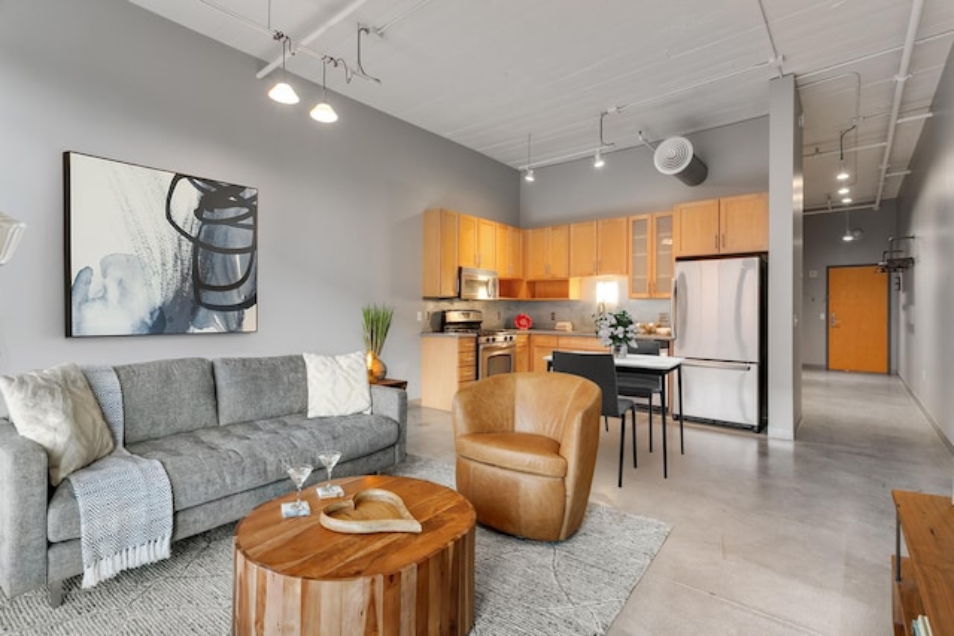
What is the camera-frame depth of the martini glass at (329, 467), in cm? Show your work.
Edges: (327, 451), (331, 498)
True size parallel to the image plane: about 20.6 cm
Apparent size = sqrt((331 - 327)^2 + (498 - 451)^2) = 47 px
Focal length: about 470 px
Distance from the camera = focal length * true size / apparent size = 470 * 20.6 / 47 = 206.0 cm
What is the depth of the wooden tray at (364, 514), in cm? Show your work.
Edges: (319, 521), (418, 520)
True size parallel to the image plane: about 37.7 cm
Apparent size = sqrt((418 - 319)^2 + (521 - 520)^2) = 99 px
Distance from the camera = focal length * true size / apparent size = 470 * 37.7 / 99 = 179.0 cm
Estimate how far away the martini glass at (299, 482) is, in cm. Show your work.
Edges: (298, 463), (297, 516)
True size parallel to the image plane: about 21.0 cm
Apparent size = sqrt((298 - 297)^2 + (516 - 463)^2) = 53 px
Distance from the camera = focal length * true size / apparent size = 470 * 21.0 / 53 = 186.2 cm
